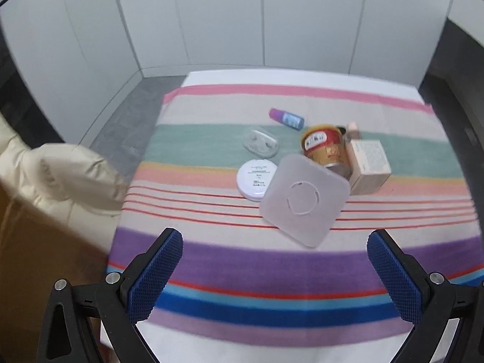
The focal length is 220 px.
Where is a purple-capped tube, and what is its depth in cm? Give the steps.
Location: (287, 118)
Edges: (269, 111), (304, 125)
Apparent size = sqrt((304 - 269)**2 + (125 - 111)**2) = 38 px
Physical size ~ 6.1 cm
Distance from the camera = focal length * physical size / apparent size = 220 * 6.1 / 38 = 35.3 cm
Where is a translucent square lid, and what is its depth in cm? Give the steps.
Location: (305, 200)
Edges: (285, 233), (321, 165)
Apparent size = sqrt((321 - 285)**2 + (233 - 165)**2) = 77 px
Physical size ~ 8.2 cm
Distance from the camera = focal length * physical size / apparent size = 220 * 8.2 / 77 = 23.4 cm
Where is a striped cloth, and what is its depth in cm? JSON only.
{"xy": [240, 259], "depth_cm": 22.9}
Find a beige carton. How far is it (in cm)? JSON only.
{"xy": [370, 166], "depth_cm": 24.0}
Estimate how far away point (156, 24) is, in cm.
94.2
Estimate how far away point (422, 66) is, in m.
0.90
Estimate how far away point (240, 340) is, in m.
0.17
